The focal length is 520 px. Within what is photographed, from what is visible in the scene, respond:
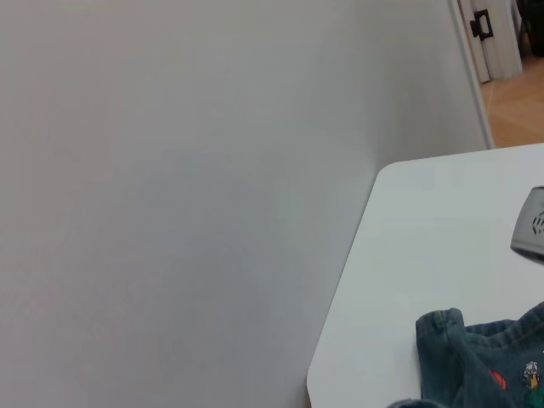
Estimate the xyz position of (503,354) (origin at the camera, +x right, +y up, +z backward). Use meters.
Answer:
(0.231, -0.144, -0.510)

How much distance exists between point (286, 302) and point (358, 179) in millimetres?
284

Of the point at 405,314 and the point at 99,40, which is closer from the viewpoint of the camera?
the point at 99,40

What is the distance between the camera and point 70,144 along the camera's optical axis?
37.4 centimetres

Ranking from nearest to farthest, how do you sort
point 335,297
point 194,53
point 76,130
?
point 76,130 < point 194,53 < point 335,297

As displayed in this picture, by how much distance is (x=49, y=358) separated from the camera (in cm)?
35.5

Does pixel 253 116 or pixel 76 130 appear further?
pixel 253 116

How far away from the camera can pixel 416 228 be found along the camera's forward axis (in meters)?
0.715

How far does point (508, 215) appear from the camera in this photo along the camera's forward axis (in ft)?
2.170

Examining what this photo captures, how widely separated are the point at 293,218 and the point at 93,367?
318 mm

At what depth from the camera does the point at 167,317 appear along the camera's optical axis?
44.9cm

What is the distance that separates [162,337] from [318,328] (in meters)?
0.280

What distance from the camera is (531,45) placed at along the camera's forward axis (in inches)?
104.60

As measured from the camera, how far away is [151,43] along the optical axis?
0.447 metres

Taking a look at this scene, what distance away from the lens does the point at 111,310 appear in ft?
1.311

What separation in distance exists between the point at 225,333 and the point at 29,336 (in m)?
0.211

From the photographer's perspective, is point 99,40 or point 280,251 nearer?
point 99,40

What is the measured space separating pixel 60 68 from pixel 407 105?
820mm

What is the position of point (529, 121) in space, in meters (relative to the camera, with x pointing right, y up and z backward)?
(1.094, 0.352, -2.180)

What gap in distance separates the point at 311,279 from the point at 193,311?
230 mm

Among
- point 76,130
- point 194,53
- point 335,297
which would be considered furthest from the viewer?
point 335,297

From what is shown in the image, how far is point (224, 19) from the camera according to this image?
1.767 ft

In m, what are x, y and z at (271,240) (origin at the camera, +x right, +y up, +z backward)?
(0.006, -0.040, -0.594)
